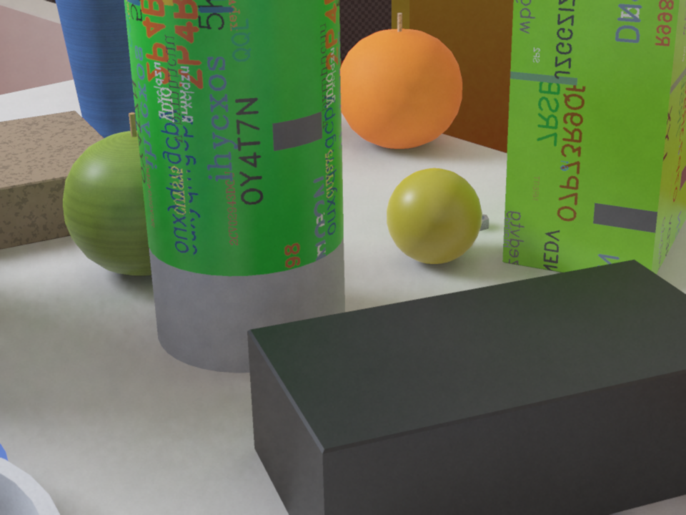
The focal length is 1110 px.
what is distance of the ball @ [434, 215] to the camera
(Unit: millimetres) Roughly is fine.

477 millimetres

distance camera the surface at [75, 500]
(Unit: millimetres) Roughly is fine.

347 millimetres

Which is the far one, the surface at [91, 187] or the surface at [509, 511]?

the surface at [91, 187]

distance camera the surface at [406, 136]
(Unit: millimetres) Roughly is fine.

626 millimetres

